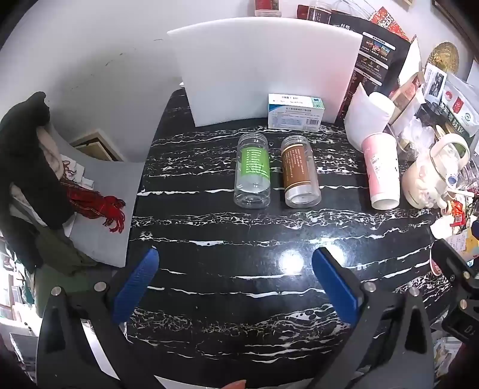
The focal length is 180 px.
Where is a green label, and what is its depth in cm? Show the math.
Pixel: (255, 161)
Edge pixels: (241, 162), (269, 163)
Span in the image = √((269 − 241)² + (163 − 162)²) = 28 px
True span ≈ 4.7 cm
Distance from the camera = focal length × true span / span in the image = 180 × 4.7 / 28 = 30.2 cm
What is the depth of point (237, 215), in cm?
32.1
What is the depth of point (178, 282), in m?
0.275
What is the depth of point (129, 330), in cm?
23.0
